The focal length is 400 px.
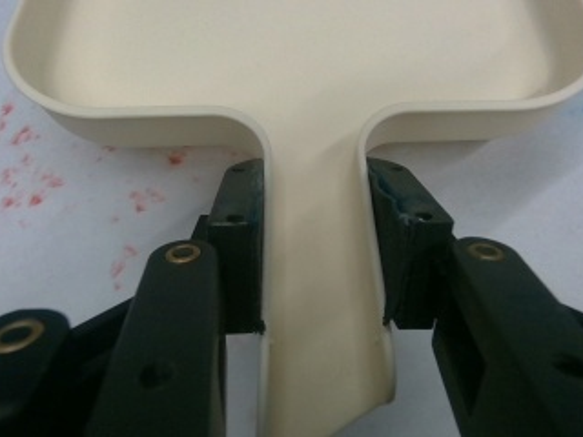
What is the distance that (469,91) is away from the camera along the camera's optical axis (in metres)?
0.121

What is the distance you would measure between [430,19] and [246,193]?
0.317 ft

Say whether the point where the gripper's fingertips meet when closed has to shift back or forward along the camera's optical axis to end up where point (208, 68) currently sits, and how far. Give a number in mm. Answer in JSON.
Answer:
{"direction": "forward", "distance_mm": 20}

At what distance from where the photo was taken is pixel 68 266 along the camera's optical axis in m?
0.138

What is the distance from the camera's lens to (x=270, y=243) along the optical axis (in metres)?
0.098

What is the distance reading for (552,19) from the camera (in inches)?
4.75

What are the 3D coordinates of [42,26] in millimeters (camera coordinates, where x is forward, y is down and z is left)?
(119, -58, 75)

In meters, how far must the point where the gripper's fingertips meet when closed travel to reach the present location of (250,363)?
0.052

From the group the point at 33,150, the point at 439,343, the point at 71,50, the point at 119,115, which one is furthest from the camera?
the point at 33,150

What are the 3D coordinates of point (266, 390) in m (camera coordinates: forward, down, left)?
(0.086, 0.038, 0.005)

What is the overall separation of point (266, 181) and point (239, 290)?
30 mm

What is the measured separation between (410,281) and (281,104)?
70 mm

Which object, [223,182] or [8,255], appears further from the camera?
[8,255]

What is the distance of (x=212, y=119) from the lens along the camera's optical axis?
0.098 meters

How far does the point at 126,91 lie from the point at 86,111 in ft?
0.105

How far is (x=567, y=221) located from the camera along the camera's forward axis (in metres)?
0.131

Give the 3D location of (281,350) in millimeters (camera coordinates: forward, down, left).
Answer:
(93, 31, 2)

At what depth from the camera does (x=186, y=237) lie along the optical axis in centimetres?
13.7

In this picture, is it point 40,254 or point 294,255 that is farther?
point 40,254

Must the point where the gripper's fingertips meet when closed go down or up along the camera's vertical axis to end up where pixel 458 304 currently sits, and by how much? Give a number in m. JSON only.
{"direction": "down", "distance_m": 0.019}

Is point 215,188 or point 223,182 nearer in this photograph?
point 223,182

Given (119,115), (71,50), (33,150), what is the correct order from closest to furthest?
(119,115), (71,50), (33,150)

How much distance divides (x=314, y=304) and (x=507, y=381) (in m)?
0.050

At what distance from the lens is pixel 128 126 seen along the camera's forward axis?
102 mm

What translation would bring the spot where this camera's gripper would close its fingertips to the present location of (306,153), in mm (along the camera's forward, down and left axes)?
(3, -14, 1)

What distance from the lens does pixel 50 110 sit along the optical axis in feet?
0.314

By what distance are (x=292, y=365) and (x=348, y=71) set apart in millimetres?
89
